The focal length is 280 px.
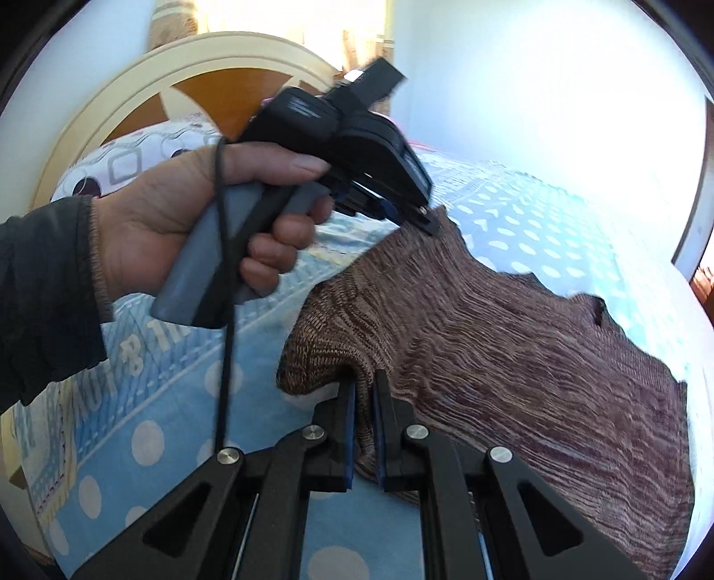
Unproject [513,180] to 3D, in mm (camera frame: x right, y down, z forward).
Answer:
(516, -422, 748)

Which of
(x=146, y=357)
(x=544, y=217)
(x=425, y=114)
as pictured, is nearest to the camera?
(x=146, y=357)

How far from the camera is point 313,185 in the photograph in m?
0.150

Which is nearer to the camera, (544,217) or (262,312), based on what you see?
(262,312)

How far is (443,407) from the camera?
155 mm

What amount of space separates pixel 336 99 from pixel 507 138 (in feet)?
6.922

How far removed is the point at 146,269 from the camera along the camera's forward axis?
113 millimetres

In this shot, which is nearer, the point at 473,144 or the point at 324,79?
the point at 324,79

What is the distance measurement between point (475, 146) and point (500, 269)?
1.982m

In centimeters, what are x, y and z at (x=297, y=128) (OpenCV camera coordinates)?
(-3.1, -8.7, 11.1)

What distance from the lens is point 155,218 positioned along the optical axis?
0.108 meters

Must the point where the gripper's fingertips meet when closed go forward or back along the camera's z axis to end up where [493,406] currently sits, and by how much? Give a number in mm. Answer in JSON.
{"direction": "forward", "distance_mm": 21}

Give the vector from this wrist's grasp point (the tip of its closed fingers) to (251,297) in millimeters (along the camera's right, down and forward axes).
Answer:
(-64, -41, 20)

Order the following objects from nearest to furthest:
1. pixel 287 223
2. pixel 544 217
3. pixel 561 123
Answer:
pixel 287 223, pixel 544 217, pixel 561 123

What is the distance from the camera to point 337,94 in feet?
0.415

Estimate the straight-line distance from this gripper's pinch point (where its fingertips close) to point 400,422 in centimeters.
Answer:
4.7

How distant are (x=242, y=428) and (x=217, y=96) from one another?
116.5cm

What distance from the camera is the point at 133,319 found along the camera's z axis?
0.624 ft

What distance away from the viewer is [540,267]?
320 millimetres

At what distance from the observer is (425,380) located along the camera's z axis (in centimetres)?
16.9

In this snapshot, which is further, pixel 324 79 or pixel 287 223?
pixel 324 79

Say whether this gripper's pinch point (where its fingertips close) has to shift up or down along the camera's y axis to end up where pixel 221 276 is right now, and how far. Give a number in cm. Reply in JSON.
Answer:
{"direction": "up", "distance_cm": 5.2}

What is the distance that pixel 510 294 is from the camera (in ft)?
0.795

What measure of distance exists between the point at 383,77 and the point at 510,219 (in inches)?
15.69

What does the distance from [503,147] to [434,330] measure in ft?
6.879

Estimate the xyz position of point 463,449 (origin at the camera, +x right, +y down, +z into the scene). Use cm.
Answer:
(3.2, 4.4, 7.1)

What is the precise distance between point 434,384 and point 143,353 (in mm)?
222
